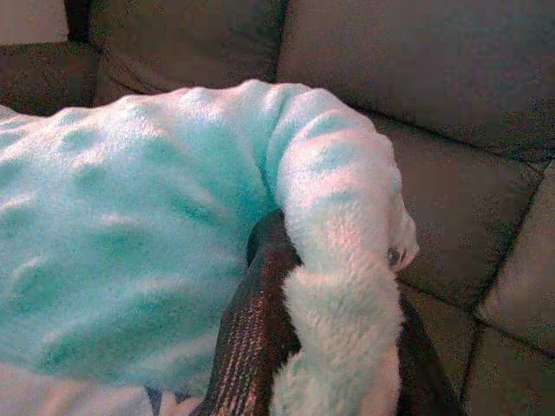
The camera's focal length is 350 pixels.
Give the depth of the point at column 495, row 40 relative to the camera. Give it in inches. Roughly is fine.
Approx. 20 in
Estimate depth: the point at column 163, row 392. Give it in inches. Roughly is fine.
Approx. 3 in
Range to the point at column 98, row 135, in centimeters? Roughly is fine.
Approx. 10 cm
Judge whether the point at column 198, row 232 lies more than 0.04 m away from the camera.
Yep
